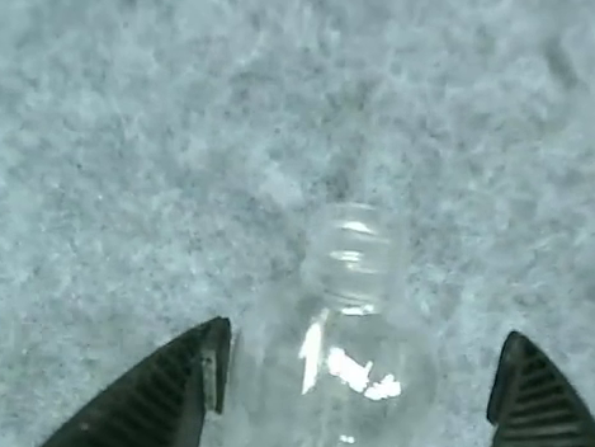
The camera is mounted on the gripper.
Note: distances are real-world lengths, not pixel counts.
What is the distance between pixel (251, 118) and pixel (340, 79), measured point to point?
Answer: Around 2.1 centimetres
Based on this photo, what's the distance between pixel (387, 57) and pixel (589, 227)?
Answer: Around 6.1 centimetres
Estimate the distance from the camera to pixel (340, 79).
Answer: Around 12.1 centimetres
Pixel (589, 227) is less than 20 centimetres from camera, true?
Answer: Yes
